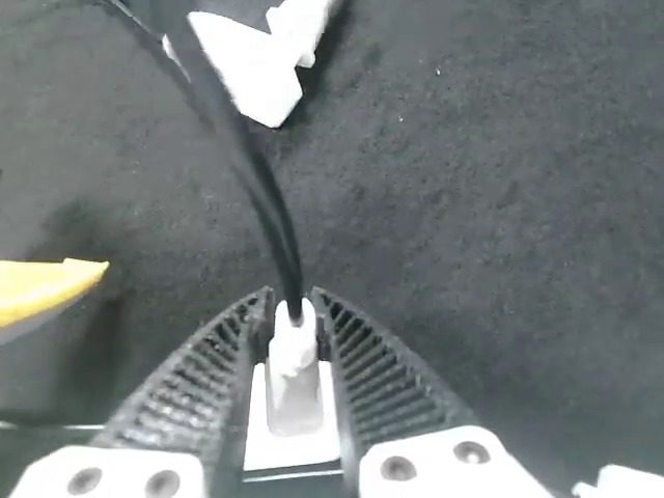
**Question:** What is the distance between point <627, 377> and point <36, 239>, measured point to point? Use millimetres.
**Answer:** 221

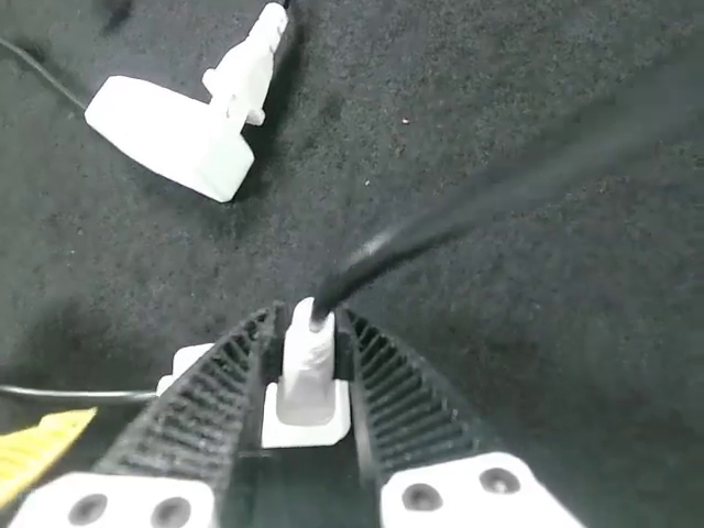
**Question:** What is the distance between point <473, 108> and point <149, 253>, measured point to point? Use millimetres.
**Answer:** 122

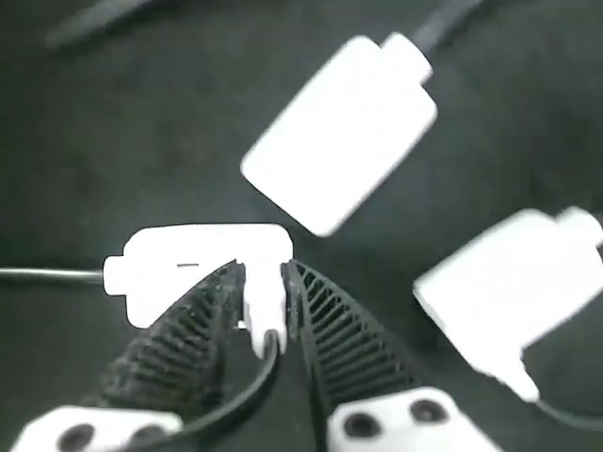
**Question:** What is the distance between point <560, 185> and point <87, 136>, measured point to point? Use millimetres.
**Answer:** 153

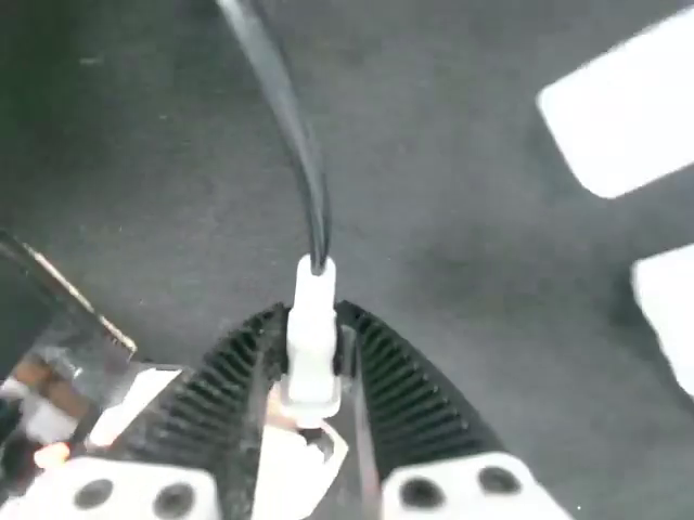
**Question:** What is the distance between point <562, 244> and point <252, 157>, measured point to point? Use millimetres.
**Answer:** 107

